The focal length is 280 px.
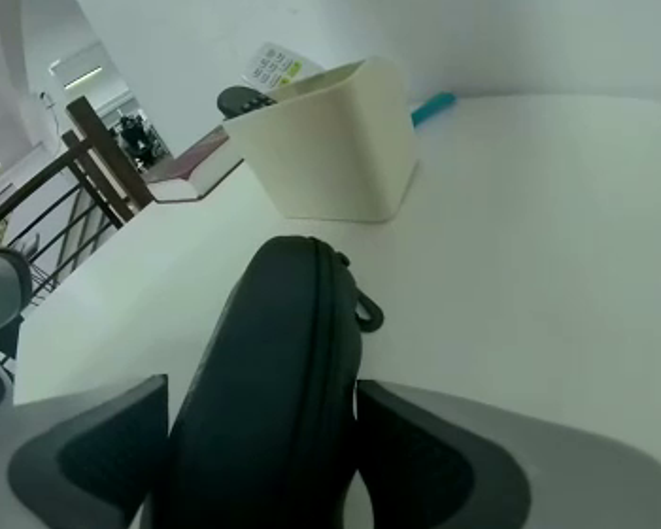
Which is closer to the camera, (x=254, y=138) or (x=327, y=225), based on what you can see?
(x=254, y=138)

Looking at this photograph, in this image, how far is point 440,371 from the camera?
129 mm

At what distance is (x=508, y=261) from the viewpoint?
6.14 inches

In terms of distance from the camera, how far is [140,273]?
0.287 metres

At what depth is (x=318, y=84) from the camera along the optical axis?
0.189 metres

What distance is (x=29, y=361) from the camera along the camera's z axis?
0.227 metres

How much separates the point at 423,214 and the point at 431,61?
24.7cm

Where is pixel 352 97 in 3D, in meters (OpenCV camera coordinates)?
(0.015, -0.091, 0.145)

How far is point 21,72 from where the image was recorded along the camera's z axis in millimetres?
1537

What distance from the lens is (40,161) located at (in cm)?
266.4

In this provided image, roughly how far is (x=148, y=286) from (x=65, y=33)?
4597 millimetres

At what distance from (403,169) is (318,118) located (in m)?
0.083

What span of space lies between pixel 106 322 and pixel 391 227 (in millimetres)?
293

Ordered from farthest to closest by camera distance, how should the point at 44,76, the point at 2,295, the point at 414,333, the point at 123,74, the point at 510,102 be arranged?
the point at 44,76
the point at 123,74
the point at 510,102
the point at 414,333
the point at 2,295

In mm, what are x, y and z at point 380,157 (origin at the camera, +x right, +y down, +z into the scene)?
(33, -67, 177)

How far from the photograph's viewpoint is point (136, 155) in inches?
177.70

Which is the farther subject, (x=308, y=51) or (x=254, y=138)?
(x=308, y=51)

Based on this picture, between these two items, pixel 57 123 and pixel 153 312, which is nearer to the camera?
pixel 153 312

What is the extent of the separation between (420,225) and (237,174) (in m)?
0.300

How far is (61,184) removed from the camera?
256.6 cm

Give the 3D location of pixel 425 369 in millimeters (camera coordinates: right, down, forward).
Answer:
(45, 48, 132)

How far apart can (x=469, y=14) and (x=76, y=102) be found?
7.171 feet

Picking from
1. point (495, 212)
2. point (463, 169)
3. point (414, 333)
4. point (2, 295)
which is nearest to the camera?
point (2, 295)
